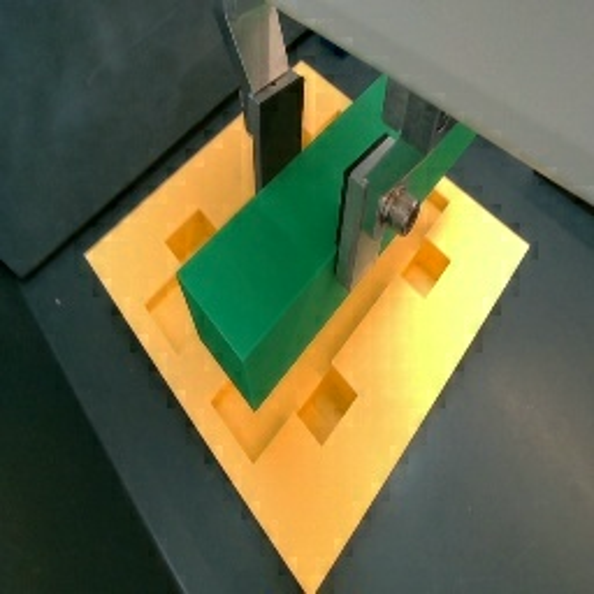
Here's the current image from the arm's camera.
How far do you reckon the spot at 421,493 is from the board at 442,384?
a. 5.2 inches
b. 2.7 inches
b
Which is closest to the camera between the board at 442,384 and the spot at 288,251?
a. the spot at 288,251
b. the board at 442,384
a
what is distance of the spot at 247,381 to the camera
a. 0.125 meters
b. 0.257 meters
a
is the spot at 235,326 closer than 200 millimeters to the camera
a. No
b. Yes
b
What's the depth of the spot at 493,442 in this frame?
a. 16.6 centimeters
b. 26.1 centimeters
b
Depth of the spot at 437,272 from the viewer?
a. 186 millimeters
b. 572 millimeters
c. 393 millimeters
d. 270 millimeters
d
